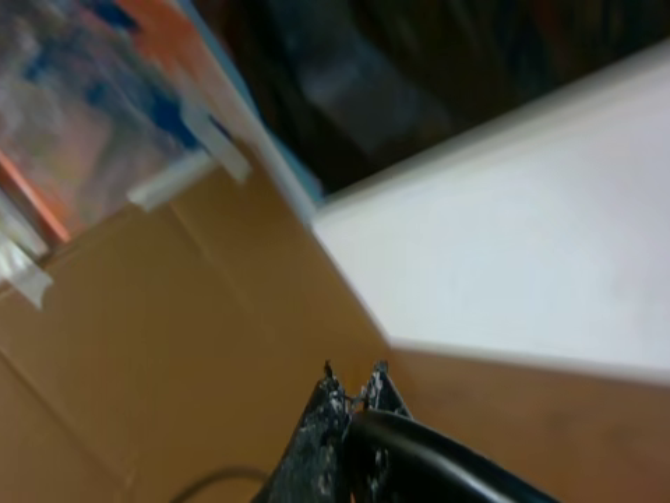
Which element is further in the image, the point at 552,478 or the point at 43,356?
the point at 43,356

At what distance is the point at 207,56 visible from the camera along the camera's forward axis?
3.235 feet

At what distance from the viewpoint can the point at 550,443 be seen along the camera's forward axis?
23.16 inches

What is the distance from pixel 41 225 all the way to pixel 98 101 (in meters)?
0.26

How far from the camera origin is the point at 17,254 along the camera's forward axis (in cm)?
80.1

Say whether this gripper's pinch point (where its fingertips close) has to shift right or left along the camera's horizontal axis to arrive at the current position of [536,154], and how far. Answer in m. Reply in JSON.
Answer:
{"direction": "right", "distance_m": 0.234}

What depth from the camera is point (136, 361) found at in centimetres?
86.4

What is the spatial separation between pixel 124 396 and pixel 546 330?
748 millimetres

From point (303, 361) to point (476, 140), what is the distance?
62.4 centimetres

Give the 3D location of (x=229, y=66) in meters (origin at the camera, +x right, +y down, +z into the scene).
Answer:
(-0.237, -0.417, 1.020)

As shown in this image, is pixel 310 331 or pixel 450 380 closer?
pixel 450 380

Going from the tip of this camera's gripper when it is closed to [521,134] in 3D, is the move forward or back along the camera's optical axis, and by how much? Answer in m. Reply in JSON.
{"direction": "forward", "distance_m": 0.437}

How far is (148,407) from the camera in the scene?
866 mm

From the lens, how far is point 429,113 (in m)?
0.78

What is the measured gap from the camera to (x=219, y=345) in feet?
3.08

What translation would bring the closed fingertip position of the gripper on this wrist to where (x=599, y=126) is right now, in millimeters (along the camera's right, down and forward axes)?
(267, -161, 355)

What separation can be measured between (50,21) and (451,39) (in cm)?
102.6

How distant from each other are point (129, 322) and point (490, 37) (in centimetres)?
132.2

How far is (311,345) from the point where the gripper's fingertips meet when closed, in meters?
0.95

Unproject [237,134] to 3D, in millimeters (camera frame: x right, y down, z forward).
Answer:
(-214, -258, 1004)

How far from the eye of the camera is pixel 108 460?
826 mm

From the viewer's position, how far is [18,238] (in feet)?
2.64

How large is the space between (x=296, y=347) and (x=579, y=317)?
0.59 metres

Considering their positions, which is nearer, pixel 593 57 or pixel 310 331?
pixel 310 331

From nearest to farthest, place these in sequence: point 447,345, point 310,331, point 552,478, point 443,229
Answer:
1. point 552,478
2. point 443,229
3. point 447,345
4. point 310,331

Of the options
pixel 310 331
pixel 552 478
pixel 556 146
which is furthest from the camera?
pixel 310 331

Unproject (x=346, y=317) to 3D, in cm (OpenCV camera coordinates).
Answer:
(2.9, 15.7, 107.7)
